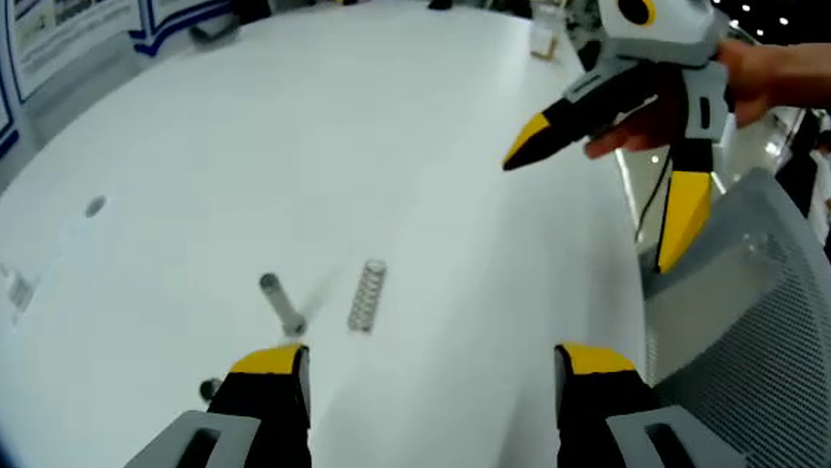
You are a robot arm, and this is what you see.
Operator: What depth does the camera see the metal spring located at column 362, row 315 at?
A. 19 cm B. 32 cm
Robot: A
